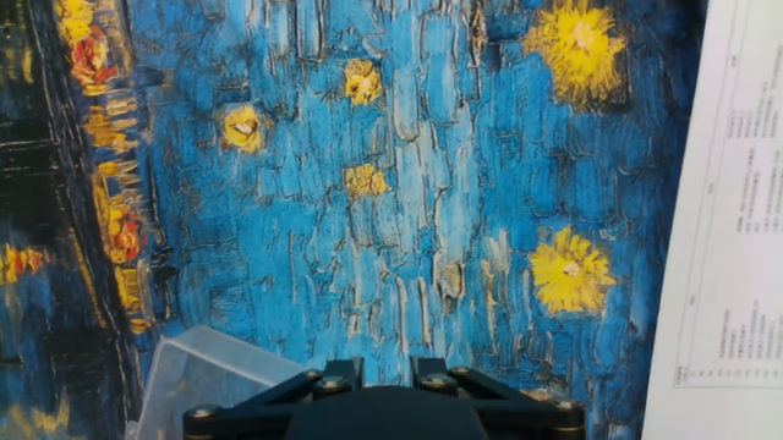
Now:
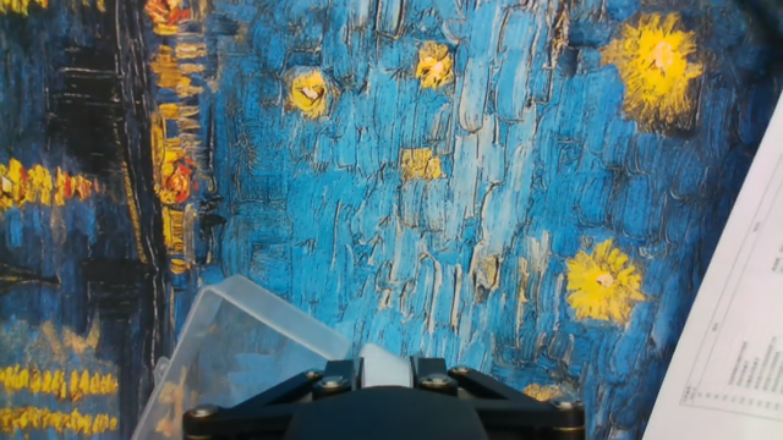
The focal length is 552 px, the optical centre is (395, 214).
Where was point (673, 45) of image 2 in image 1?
[591, 24]
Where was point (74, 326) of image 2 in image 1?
[42, 406]
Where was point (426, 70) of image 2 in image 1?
[355, 87]
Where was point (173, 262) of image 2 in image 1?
[133, 322]
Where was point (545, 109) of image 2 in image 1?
[477, 107]
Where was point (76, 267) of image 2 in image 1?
[37, 342]
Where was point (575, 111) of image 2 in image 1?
[508, 104]
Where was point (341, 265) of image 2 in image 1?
[303, 298]
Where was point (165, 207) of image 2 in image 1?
[117, 267]
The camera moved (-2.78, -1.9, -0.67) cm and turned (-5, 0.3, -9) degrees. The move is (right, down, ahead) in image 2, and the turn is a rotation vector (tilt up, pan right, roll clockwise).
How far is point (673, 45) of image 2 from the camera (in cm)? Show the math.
In image 1: (591, 24)
Lens distortion: small
With the camera's turn undone = (591, 24) rotated by (5, -0.3, 9) degrees = (626, 3)
Disparity in x = 626 − 673 = -47 px
Pixels from centre = 626 − 395 = 231 px
Depth = (focal length × move right − pixels from centre × move ahead) ÷ disparity = (552 × (-2.78) − 231 × (-0.67)) ÷ (-47) = (-1534.56 − (-154.77)) ÷ (-47) = -1379.79 ÷ (-47) = 29.4 cm
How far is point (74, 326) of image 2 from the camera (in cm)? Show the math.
In image 1: (42, 406)
Lens distortion: small
With the camera's turn undone = (42, 406) rotated by (5, -0.3, 9) degrees = (24, 298)
Disparity in x = 24 − 74 = -50 px
Pixels from centre = 24 − 395 = -371 px
Depth = (focal length × move right − pixels from centre × move ahead) ÷ disparity = (552 × (-2.78) − (-371) × (-0.67)) ÷ (-50) = (-1534.56 − 248.57) ÷ (-50) = -1783.13 ÷ (-50) = 35.7 cm
